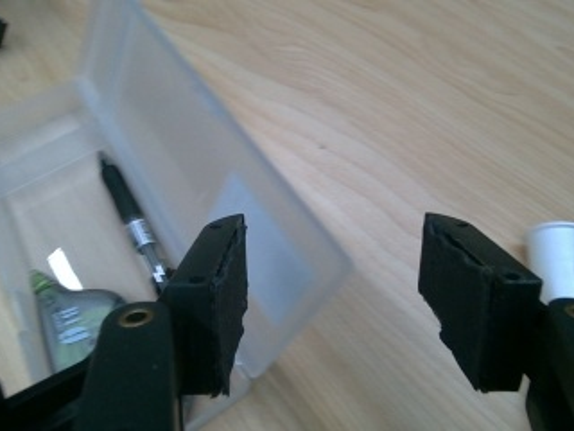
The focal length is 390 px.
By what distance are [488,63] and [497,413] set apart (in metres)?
0.216

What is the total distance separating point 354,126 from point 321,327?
12.3 cm

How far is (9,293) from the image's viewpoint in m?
0.196

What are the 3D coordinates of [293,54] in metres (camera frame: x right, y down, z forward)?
(0.005, -0.112, 0.271)

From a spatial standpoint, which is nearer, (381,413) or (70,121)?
(381,413)

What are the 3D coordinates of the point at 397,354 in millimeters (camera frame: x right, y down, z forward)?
(50, 62, 172)

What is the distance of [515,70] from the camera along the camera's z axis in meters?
0.254

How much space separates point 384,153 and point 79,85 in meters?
0.207

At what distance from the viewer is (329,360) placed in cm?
17.3

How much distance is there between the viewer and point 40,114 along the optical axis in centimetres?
24.9

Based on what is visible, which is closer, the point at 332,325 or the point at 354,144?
the point at 332,325

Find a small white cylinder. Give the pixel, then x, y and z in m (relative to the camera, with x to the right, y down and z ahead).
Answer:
(564, 261), at (0.121, 0.020, 0.164)

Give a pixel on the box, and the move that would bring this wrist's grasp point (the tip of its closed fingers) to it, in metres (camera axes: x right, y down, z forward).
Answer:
(191, 180), offset (-0.067, -0.026, 0.111)

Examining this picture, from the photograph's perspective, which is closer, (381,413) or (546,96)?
(381,413)

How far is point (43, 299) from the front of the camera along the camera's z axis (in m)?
0.178

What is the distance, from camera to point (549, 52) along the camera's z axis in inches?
10.25

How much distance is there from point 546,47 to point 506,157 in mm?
107

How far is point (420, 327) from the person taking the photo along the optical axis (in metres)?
0.178

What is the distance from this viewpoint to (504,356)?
69mm
